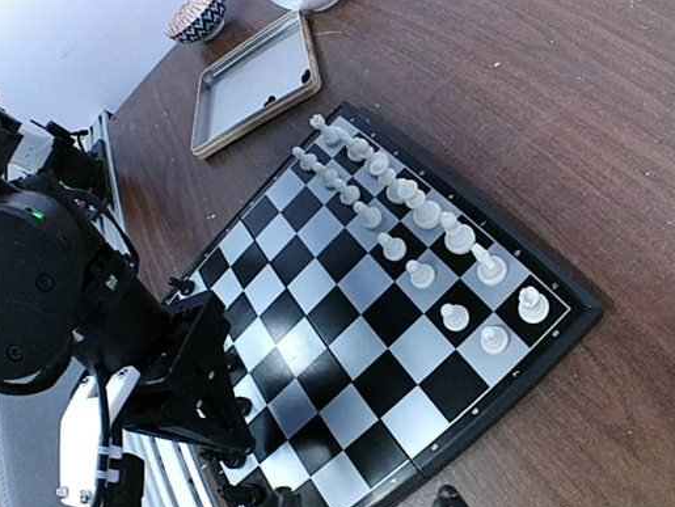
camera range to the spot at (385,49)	0.414 meters.
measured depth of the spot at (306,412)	0.288 meters.
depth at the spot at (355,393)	0.275 meters.
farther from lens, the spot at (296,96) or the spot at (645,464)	The spot at (296,96).
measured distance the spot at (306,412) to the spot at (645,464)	0.216 meters.
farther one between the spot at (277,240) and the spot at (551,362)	The spot at (277,240).
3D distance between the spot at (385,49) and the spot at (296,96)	0.103 meters.
